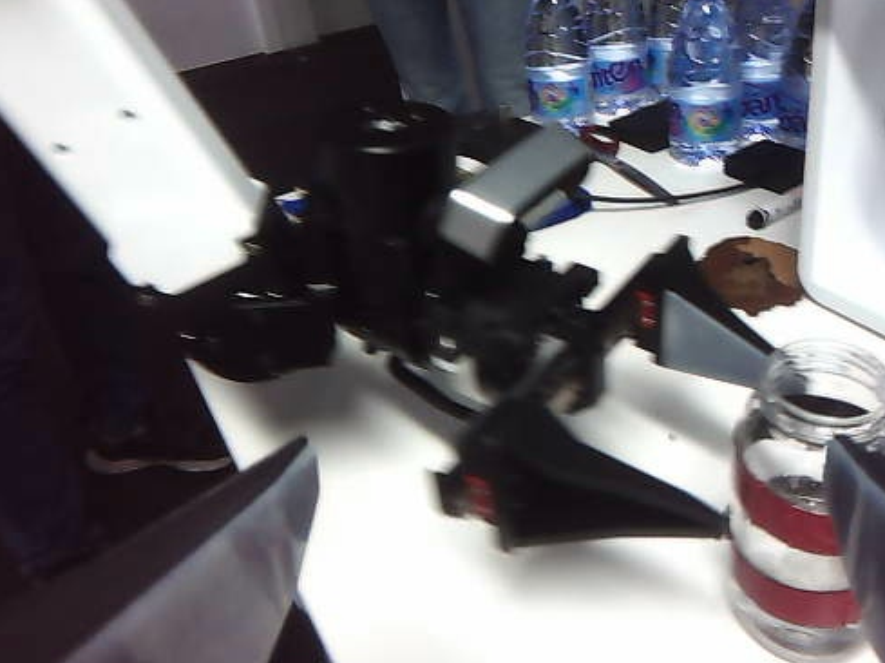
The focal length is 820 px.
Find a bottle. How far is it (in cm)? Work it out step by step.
Position in the image: (556, 42)
Edge pixels: (526, 48), (584, 45)
Size in the image = sqrt((584 - 526)^2 + (48 - 45)^2) = 58 px
Actual size: about 5.9 cm
Distance = focal length * actual size / size in the image = 820 * 5.9 / 58 = 83.4 cm
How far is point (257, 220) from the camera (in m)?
0.383
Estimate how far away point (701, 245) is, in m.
0.653
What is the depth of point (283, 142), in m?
2.747
